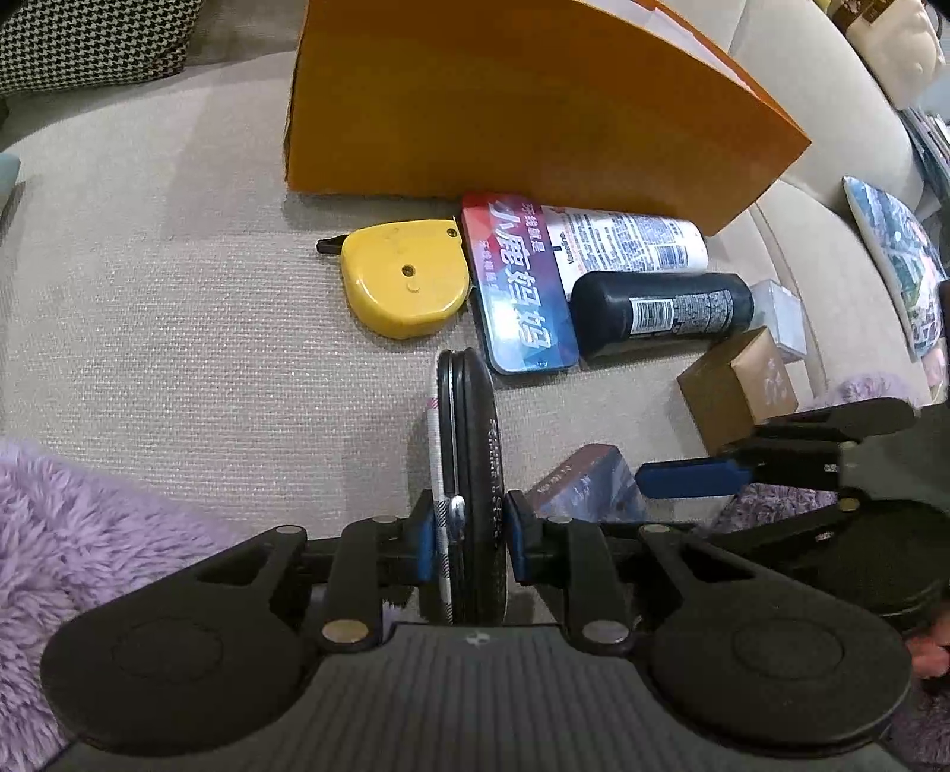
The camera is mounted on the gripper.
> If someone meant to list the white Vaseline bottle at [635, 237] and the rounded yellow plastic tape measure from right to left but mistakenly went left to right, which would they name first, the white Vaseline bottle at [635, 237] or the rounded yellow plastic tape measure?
the rounded yellow plastic tape measure
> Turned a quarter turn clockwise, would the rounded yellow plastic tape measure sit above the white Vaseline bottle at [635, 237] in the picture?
yes
